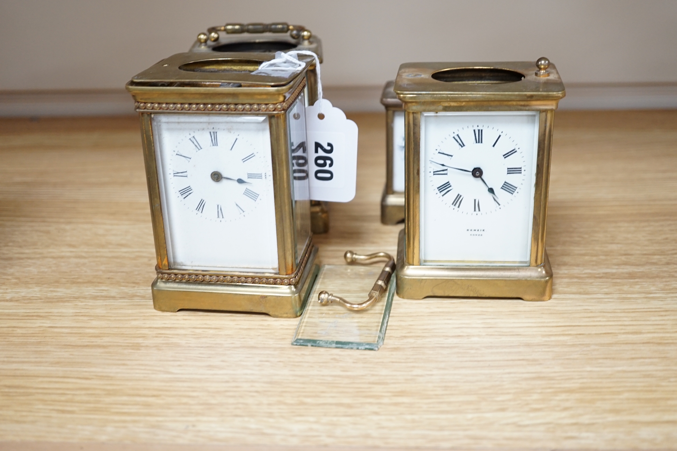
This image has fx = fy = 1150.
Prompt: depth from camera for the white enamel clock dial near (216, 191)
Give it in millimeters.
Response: 511

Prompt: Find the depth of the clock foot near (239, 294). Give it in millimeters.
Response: 522

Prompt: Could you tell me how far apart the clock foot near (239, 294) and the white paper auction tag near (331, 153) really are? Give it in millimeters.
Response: 81

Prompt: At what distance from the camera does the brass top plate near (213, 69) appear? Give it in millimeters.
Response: 529

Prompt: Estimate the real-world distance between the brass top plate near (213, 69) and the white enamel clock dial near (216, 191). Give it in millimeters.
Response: 60

